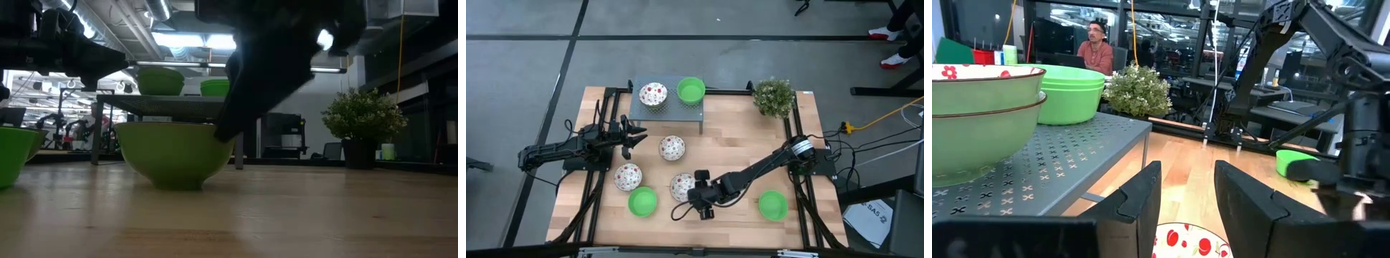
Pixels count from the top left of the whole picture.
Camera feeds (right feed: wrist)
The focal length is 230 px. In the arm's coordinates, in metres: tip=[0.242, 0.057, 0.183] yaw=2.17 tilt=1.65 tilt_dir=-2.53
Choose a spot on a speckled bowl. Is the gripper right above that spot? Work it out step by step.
Speckled bowl: pixel (1190, 242)
Where the gripper would land: (1167, 257)
Offset right in the image ≈ 0.042 m
Offset up in the image ≈ 0.116 m
Image right, in the arm's axes = (cos(yaw), sin(yaw)) = (cos(2.17), sin(2.17)) = (-0.564, 0.826)
Image up, in the arm's axes = (-sin(yaw), cos(yaw)) = (-0.826, -0.564)
Move = offset right × image right + offset up × image up = 0.042 × (-0.564, 0.826) + 0.116 × (-0.826, -0.564) = (-0.120, -0.031) m
Goal = tip + move = (0.242, 0.057) + (-0.120, -0.031) = (0.122, 0.026) m
Distance to move = √((-0.120)² + (-0.031)²) = 0.124 m
Lined up (within 0.02 m)? 0.124 ≥ 0.02, so no
